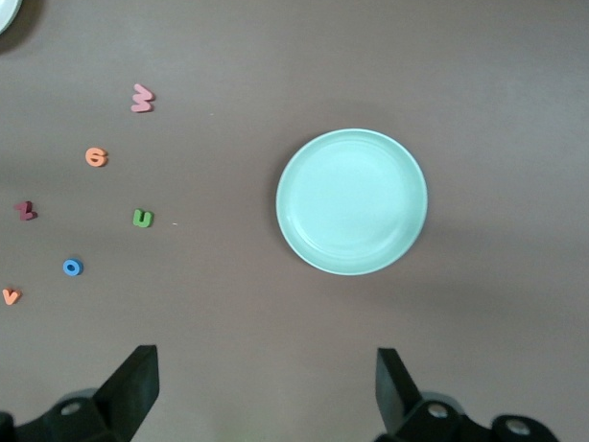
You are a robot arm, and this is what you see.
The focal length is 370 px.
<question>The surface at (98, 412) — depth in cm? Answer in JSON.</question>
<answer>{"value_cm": 10.8}</answer>
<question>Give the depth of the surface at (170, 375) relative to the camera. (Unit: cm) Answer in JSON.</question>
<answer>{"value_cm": 59.4}</answer>
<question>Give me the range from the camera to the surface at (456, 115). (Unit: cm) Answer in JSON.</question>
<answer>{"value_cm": 48.3}</answer>
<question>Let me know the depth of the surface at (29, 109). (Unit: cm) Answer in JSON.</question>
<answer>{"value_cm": 49.9}</answer>
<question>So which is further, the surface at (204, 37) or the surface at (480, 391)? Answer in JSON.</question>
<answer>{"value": "surface at (480, 391)"}</answer>
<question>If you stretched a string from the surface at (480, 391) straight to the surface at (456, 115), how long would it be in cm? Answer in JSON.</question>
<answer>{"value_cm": 42.7}</answer>
